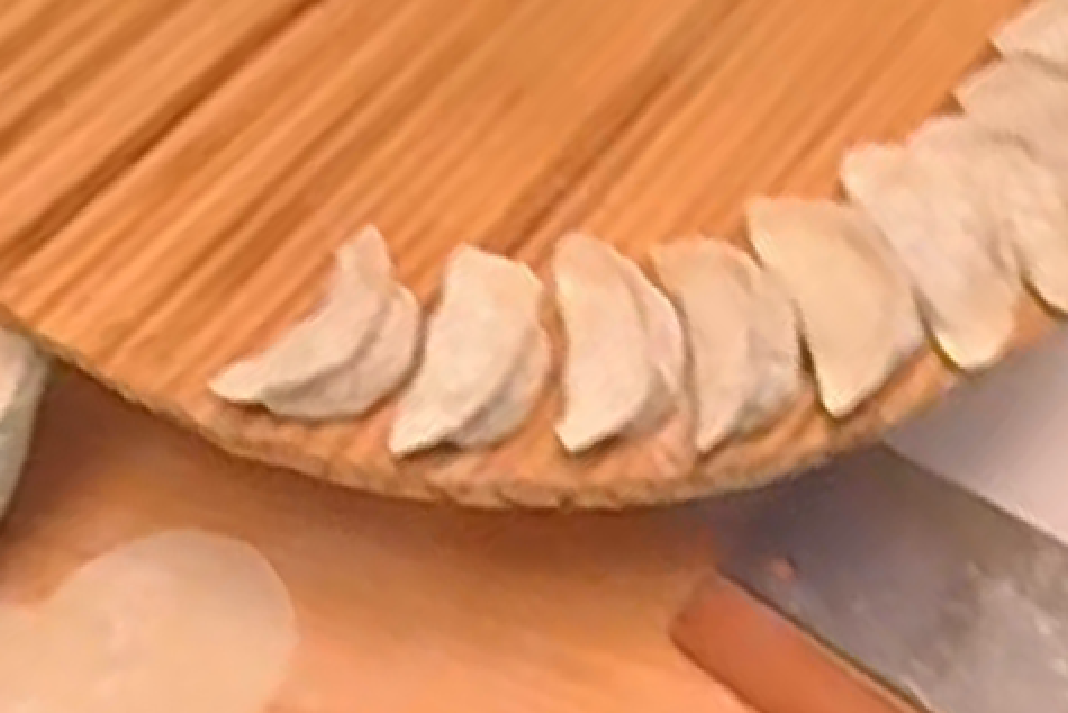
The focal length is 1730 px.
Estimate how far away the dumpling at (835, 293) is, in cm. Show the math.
Edges: (759, 196), (854, 410)
Actual size ~ 6.6 cm
Size in pixels = sqrt((854 - 759)**2 + (410 - 196)**2) = 234 px
Distance from the camera = focal length * actual size / size in pixels = 1730 * 6.6 / 234 = 48.8 cm
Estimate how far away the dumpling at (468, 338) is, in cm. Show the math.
Edges: (474, 246), (402, 457)
Actual size ~ 6.0 cm
Size in pixels = sqrt((474 - 402)**2 + (457 - 246)**2) = 223 px
Distance from the camera = focal length * actual size / size in pixels = 1730 * 6.0 / 223 = 46.5 cm
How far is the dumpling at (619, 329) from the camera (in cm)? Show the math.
Edges: (577, 232), (581, 453)
Actual size ~ 6.0 cm
Size in pixels = sqrt((581 - 577)**2 + (453 - 232)**2) = 221 px
Distance from the camera = focal length * actual size / size in pixels = 1730 * 6.0 / 221 = 47.0 cm
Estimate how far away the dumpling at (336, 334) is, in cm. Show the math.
Edges: (377, 228), (214, 395)
Actual size ~ 6.3 cm
Size in pixels = sqrt((377 - 214)**2 + (395 - 228)**2) = 233 px
Distance from the camera = focal length * actual size / size in pixels = 1730 * 6.3 / 233 = 46.8 cm
